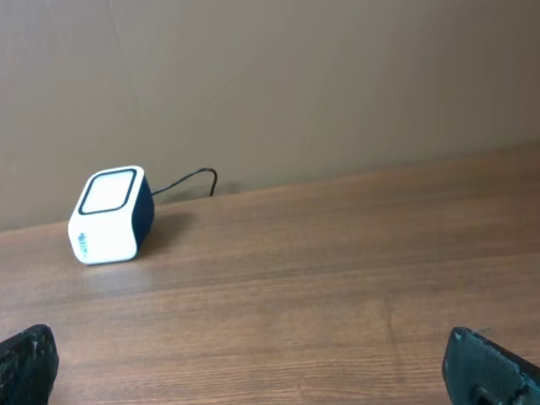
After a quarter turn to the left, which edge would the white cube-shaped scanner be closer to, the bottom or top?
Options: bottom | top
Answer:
bottom
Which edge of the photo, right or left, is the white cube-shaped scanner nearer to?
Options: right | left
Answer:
left
